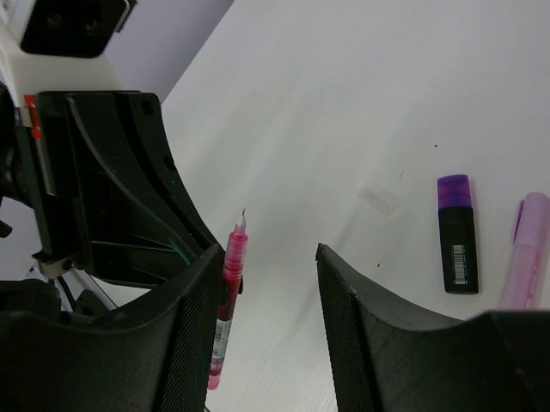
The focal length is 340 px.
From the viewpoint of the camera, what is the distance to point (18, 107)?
0.498 feet

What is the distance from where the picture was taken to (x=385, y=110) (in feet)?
1.29

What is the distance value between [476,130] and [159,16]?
63.5cm

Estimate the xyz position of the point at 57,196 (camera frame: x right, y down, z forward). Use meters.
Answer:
(-0.106, -0.005, 0.163)

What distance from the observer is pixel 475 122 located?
330 mm

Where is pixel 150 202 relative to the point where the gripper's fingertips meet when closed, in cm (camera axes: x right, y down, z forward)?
(-5.8, -2.3, 1.5)

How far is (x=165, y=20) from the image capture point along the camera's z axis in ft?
2.25

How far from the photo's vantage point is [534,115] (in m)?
0.30

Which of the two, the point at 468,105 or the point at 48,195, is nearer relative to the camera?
the point at 48,195

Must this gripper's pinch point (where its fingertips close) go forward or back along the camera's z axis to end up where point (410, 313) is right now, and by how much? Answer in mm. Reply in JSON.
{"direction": "back", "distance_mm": 73}

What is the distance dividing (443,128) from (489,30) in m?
0.14

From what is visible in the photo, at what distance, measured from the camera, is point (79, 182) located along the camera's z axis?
164 millimetres

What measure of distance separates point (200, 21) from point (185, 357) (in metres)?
0.81

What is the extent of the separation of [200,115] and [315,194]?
0.992ft

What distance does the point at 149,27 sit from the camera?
2.196 ft

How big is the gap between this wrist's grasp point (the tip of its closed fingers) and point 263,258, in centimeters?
23.8

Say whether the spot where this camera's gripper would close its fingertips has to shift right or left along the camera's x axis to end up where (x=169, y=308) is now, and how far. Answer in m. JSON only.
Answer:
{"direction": "left", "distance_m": 0.023}

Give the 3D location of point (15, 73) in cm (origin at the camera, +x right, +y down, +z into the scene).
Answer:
(-11.7, -6.0, 15.1)

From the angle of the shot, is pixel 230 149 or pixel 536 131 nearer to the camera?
pixel 536 131

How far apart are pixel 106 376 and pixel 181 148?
545 millimetres

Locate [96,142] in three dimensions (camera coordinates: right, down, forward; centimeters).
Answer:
(-8.3, -3.0, 15.6)

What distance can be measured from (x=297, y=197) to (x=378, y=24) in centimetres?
28.0

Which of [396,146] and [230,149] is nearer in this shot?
[396,146]

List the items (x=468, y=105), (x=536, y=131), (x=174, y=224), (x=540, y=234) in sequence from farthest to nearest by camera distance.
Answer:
(x=468, y=105) → (x=536, y=131) → (x=540, y=234) → (x=174, y=224)

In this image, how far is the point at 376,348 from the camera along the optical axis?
0.07 metres

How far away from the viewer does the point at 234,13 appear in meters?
0.70

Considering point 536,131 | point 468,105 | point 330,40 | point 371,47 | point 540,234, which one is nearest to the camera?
point 540,234
